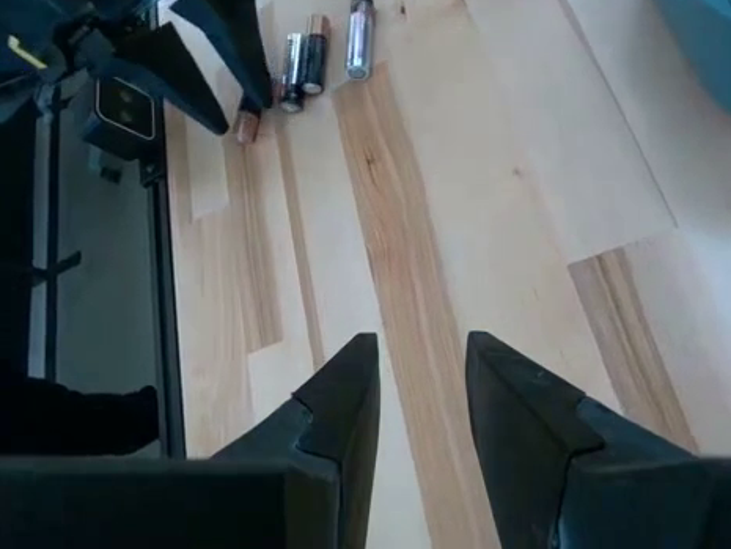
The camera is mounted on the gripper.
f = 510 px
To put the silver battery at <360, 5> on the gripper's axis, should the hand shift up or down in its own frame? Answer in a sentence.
For pointing at the silver battery at <360, 5>, the required vertical shift in the gripper's frame is up.
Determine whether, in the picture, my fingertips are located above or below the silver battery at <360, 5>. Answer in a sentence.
The fingertips appear below the silver battery at <360, 5> in the picture.
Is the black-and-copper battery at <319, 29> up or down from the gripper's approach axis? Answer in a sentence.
For pointing at the black-and-copper battery at <319, 29>, the required vertical shift in gripper coordinates is up.
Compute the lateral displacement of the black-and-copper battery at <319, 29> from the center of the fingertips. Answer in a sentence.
With respect to the gripper tips, the lateral displacement of the black-and-copper battery at <319, 29> is 4.2 centimetres to the left.
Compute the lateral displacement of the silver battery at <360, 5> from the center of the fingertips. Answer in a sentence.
With respect to the gripper tips, the lateral displacement of the silver battery at <360, 5> is 1.6 centimetres to the left.
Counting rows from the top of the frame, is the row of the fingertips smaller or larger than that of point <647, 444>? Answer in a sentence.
The row number is smaller for the fingertips.
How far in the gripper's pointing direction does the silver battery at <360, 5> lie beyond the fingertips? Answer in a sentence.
Only counting the approach direction, the silver battery at <360, 5> is forward of the fingertip plane by 24.3 centimetres.
